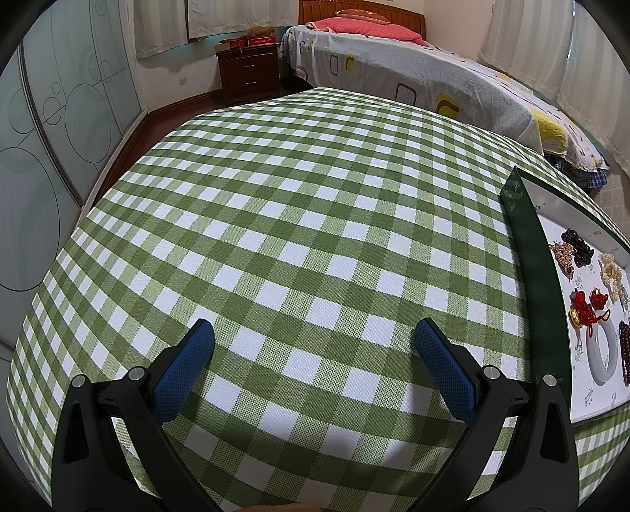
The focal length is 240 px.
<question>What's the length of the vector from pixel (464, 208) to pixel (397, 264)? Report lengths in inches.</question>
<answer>Straight line: 3.5 in.</answer>
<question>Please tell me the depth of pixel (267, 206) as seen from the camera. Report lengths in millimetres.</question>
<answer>Around 165 mm.</answer>
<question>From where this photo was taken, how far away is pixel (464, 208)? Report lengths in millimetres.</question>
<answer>168 mm.</answer>
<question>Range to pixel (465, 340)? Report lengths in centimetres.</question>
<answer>Close to 10.8 cm.</answer>
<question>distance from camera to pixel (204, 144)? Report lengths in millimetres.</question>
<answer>Maybe 223 mm.</answer>
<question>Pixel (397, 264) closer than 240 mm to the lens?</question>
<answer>yes</answer>
